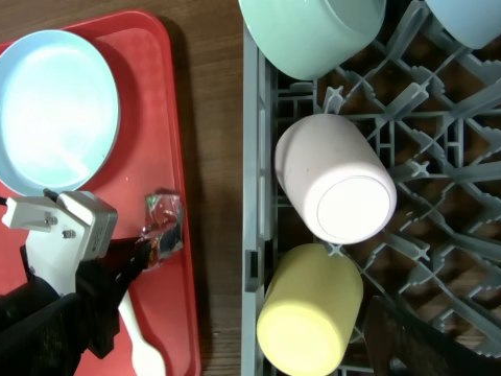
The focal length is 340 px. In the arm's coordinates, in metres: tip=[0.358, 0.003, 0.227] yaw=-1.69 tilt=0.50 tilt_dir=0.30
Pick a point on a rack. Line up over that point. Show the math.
Rack: pixel (436, 158)
Spot straight below the gripper: (274, 235)
Gap right in the picture ≈ 0.132 m
Gap up in the picture ≈ 0.065 m
Picture right, in the arm's axes = (cos(yaw), sin(yaw)) = (cos(-1.69), sin(-1.69)) = (-0.119, -0.993)
Picture up, in the arm's axes = (-sin(yaw), cos(yaw)) = (0.993, -0.119)
Move = gap right * picture right + gap up * picture up = 0.132 * (-0.119, -0.993) + 0.065 * (0.993, -0.119) = (0.049, -0.139) m
Goal = tip + move = (0.358, 0.003) + (0.049, -0.139) = (0.407, -0.136) m
Distance to move = sqrt(0.049^2 + (-0.139)^2) = 0.147 m
Lined up before moving (within 0.02 m)? 0.147 >= 0.02, so no
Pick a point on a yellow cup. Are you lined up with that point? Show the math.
Yellow cup: pixel (306, 308)
Spot straight below the gripper: (274, 235)
Gap right in the picture ≈ 0.025 m
Gap up in the picture ≈ -0.037 m
Picture right, in the arm's axes = (cos(yaw), sin(yaw)) = (cos(-1.69), sin(-1.69)) = (-0.119, -0.993)
Picture up, in the arm's axes = (-sin(yaw), cos(yaw)) = (0.993, -0.119)
Move = gap right * picture right + gap up * picture up = 0.025 * (-0.119, -0.993) + (-0.037) * (0.993, -0.119) = (-0.040, -0.020) m
Goal = tip + move = (0.358, 0.003) + (-0.040, -0.020) = (0.318, -0.017) m
Distance to move = sqrt((-0.040)^2 + (-0.020)^2) = 0.045 m
Lined up (within 0.02 m)? 0.045 >= 0.02, so no
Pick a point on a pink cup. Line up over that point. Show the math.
Pink cup: pixel (337, 193)
Spot straight below the gripper: (274, 235)
Gap right in the picture ≈ 0.042 m
Gap up in the picture ≈ 0.034 m
Picture right, in the arm's axes = (cos(yaw), sin(yaw)) = (cos(-1.69), sin(-1.69)) = (-0.119, -0.993)
Picture up, in the arm's axes = (-sin(yaw), cos(yaw)) = (0.993, -0.119)
Move = gap right * picture right + gap up * picture up = 0.042 * (-0.119, -0.993) + 0.034 * (0.993, -0.119) = (0.029, -0.046) m
Goal = tip + move = (0.358, 0.003) + (0.029, -0.046) = (0.387, -0.043) m
Distance to move = sqrt(0.029^2 + (-0.046)^2) = 0.054 m
Lined up before moving (within 0.02 m)? 0.054 >= 0.02, so no
